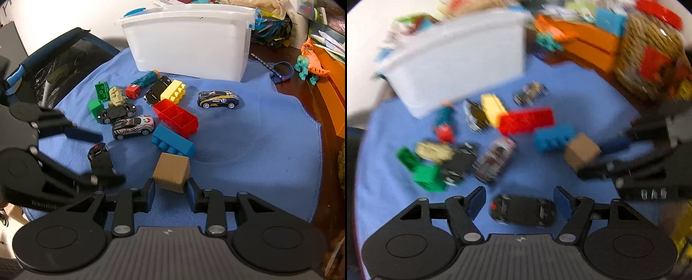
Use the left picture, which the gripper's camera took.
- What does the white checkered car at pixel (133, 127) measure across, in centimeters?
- About 2.5 cm, judging by the image.
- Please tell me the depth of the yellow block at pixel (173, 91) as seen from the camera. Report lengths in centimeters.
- 24.4 cm from the camera.
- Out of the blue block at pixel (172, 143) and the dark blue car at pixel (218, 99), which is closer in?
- The blue block is closer to the camera.
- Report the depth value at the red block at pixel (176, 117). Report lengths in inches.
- 7.9 in, roughly.
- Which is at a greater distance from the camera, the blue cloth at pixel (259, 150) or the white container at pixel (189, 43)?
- Farther: the white container
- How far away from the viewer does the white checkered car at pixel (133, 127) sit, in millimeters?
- Its depth is about 221 mm.
